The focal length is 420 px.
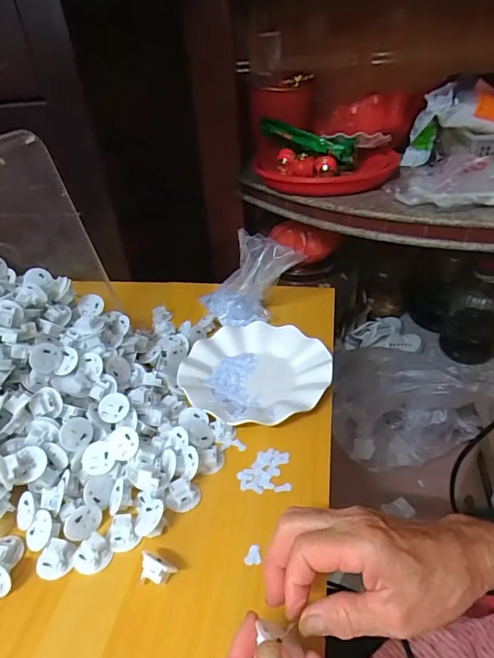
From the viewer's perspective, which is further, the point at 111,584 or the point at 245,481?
the point at 245,481

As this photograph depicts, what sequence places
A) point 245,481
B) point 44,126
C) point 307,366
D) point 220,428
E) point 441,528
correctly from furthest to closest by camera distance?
point 44,126
point 307,366
point 220,428
point 245,481
point 441,528

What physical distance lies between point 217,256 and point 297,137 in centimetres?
45.8

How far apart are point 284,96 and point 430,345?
0.855 m

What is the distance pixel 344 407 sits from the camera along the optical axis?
1118 millimetres

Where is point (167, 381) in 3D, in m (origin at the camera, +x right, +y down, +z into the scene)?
(-0.097, 0.064, 0.515)

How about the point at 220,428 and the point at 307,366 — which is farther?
the point at 307,366

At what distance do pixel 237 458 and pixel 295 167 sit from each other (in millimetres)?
795

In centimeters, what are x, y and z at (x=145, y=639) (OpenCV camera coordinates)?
(-7.7, 23.6, 32.0)

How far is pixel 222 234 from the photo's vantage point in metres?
1.309

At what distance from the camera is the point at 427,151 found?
1.079 metres

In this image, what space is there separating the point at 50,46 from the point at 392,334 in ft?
3.503

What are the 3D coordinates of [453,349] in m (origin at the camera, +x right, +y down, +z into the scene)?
(0.596, 0.060, 1.219)

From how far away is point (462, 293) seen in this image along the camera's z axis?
127.3 centimetres

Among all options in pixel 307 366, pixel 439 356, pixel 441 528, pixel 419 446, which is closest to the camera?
pixel 441 528

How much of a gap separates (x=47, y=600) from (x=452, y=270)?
1233mm

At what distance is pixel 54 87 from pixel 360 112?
721mm

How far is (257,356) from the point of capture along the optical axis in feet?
1.882

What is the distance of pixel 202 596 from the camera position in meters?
0.339

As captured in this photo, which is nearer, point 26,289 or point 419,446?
point 26,289

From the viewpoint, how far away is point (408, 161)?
1087mm

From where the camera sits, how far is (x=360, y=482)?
100.8 cm

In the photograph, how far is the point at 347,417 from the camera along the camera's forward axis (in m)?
1.134
